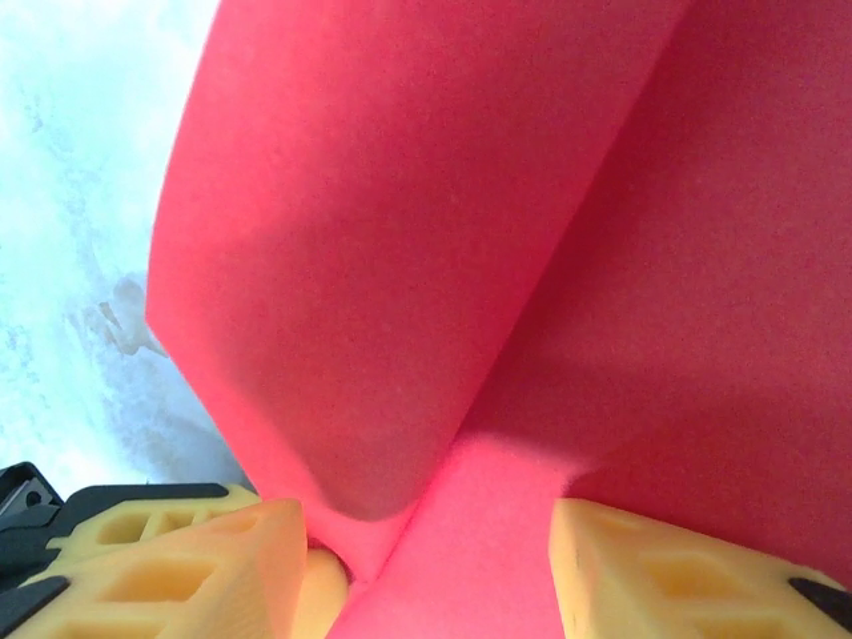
Left of the end effector or right of it, where's the red paper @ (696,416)?
Right.
So how far away from us is the red paper in this picture?
8.0 cm.
